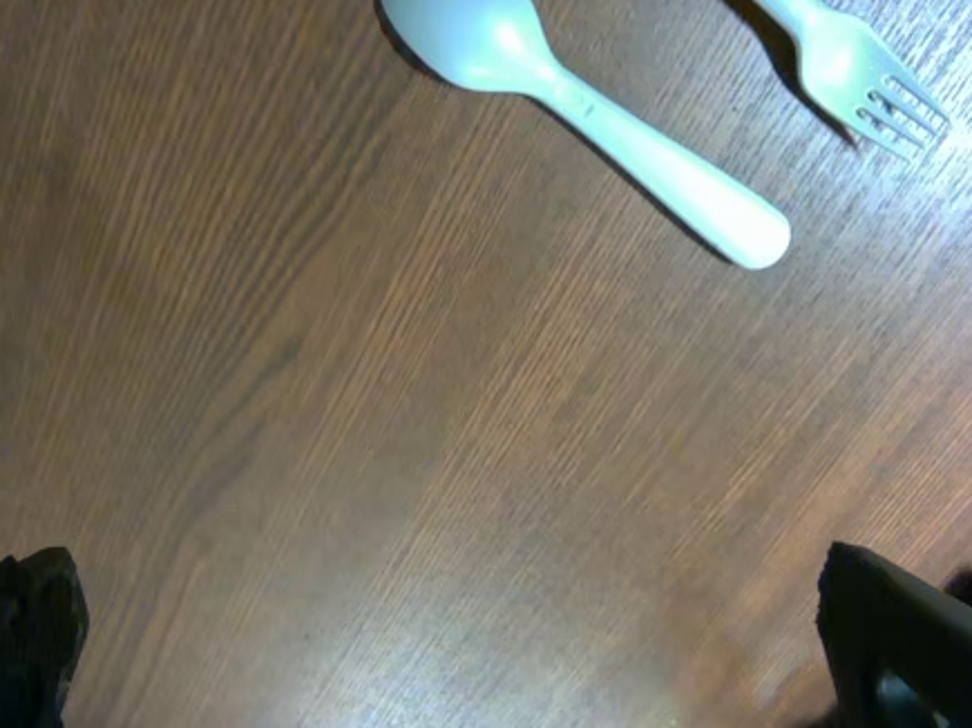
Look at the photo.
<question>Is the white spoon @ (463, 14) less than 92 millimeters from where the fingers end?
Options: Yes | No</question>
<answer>No</answer>
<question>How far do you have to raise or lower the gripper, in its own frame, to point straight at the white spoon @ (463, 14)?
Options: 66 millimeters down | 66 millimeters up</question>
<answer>66 millimeters up</answer>
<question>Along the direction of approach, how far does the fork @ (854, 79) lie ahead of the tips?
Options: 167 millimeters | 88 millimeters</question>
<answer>167 millimeters</answer>
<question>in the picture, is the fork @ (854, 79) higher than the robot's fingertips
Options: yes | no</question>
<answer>yes</answer>
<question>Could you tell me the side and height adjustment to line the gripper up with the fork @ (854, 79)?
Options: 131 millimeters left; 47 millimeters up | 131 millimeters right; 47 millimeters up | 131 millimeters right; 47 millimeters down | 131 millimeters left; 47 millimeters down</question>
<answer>131 millimeters right; 47 millimeters up</answer>
